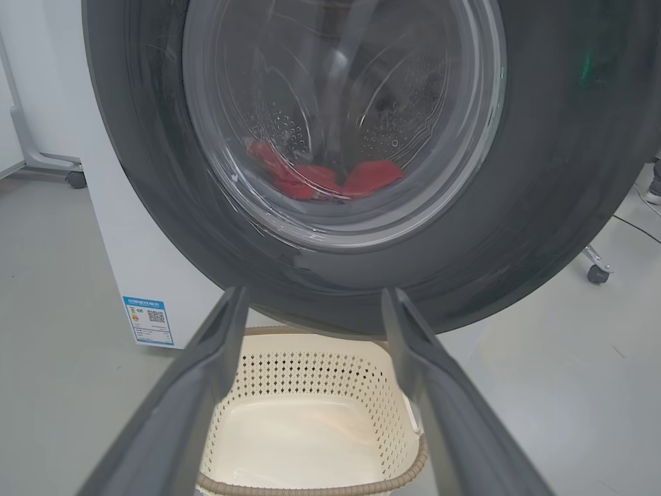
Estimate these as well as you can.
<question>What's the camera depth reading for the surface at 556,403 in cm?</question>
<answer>61.4</answer>
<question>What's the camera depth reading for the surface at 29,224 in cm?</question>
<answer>85.6</answer>
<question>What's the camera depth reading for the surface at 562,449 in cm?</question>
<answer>53.5</answer>
